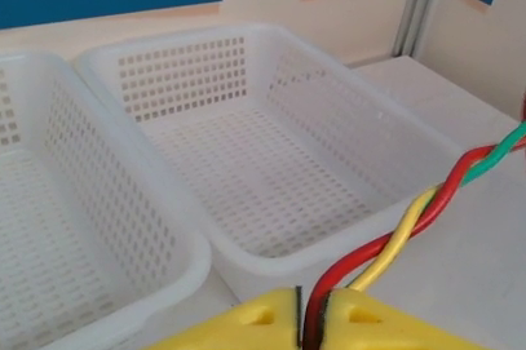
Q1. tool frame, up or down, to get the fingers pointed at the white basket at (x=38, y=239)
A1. You'd move down.

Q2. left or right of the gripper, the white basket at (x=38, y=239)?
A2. Left for the white basket at (x=38, y=239).

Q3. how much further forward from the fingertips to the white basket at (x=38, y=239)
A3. Still 281 millimetres.

